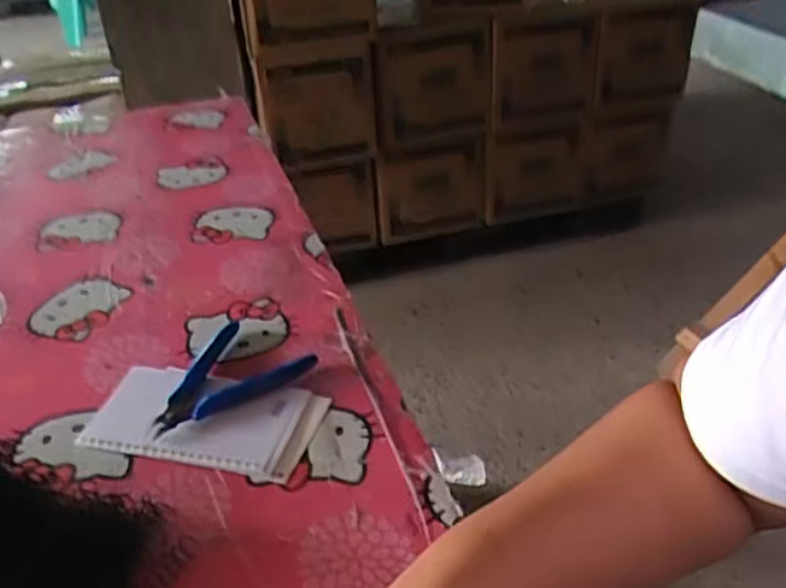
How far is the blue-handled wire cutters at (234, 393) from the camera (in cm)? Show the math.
Edges: (153, 424), (317, 356)
Real size: about 12.4 cm
Apparent size = sqrt((317 - 153)^2 + (424 - 356)^2) = 178 px
Focal length: about 740 px
Distance = focal length * real size / apparent size = 740 * 12.4 / 178 = 51.6 cm
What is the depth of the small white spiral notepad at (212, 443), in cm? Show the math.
Edges: (105, 400), (308, 441)
Real size: about 14.1 cm
Apparent size = sqrt((308 - 105)^2 + (441 - 400)^2) = 207 px
Distance = focal length * real size / apparent size = 740 * 14.1 / 207 = 50.4 cm
